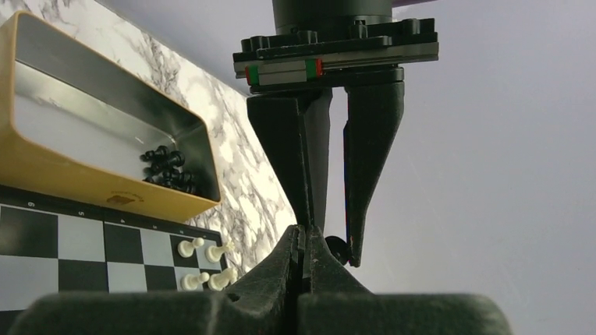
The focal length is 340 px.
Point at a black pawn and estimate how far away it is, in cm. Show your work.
Pixel: (156, 155)
Edges: (142, 160), (167, 149)
Size in pixels = √((167 − 142)² + (160 − 149)²) = 27 px
Physical size ≈ 2.7 cm
Distance from the camera = focal length × physical size ÷ size in pixels = 340 × 2.7 ÷ 27 = 34.0 cm
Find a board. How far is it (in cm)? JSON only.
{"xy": [66, 245], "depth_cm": 22.4}
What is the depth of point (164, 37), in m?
0.538
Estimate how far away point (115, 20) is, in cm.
41.1
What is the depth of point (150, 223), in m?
0.298
